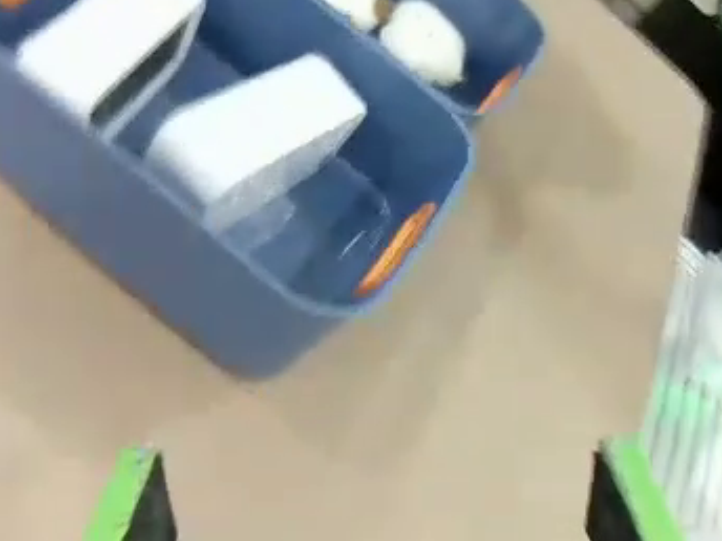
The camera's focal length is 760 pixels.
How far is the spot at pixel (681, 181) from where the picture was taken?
30.8 inches.
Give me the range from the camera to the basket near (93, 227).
14.6 inches.
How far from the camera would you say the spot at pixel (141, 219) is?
13.6 inches.
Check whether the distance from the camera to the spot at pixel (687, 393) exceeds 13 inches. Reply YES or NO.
YES.
